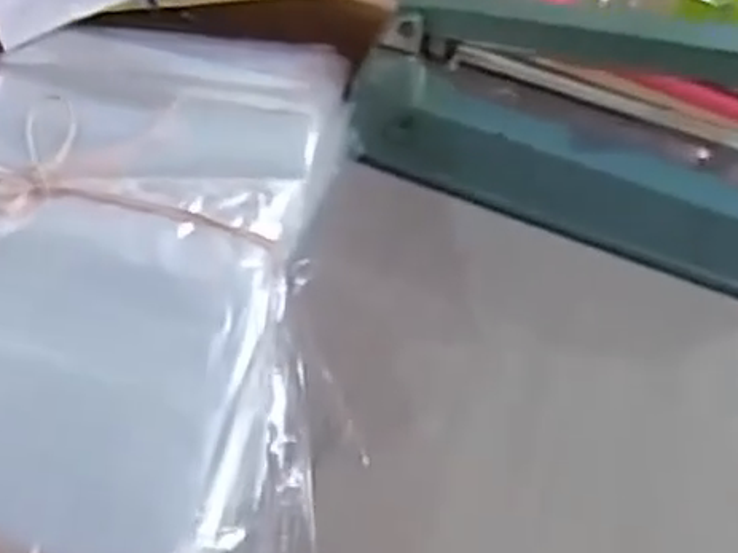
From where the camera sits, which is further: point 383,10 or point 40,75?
point 383,10

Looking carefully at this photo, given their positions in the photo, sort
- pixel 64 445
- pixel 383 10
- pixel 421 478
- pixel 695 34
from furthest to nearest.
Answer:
pixel 383 10 > pixel 695 34 > pixel 421 478 > pixel 64 445

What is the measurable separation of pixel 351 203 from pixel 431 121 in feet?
0.250

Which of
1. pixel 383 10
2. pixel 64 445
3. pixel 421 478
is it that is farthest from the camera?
pixel 383 10

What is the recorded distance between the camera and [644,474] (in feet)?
1.906

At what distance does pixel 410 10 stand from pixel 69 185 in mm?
249

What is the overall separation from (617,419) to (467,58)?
241mm

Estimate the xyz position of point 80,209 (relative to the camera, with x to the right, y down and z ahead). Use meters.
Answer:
(-0.163, -0.038, 0.535)

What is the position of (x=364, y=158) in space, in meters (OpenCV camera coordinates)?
(-0.004, -0.079, 0.658)

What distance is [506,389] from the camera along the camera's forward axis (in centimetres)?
60.1

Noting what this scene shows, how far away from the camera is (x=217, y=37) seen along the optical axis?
0.672 metres

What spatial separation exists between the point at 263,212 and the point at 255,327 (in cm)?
8.1

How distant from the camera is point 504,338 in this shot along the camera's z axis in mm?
628

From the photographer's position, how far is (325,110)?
2.072 ft

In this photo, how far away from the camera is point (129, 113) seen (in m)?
0.587

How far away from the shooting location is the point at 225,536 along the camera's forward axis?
0.467m

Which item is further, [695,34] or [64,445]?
[695,34]

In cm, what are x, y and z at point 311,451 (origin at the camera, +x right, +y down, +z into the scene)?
(-3.3, 9.6, 54.8)

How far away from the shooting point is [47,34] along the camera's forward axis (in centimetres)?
62.9

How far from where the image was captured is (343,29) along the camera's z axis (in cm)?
68.7

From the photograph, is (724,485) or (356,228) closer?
(724,485)

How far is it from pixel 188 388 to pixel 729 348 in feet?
1.138

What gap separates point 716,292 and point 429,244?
183mm
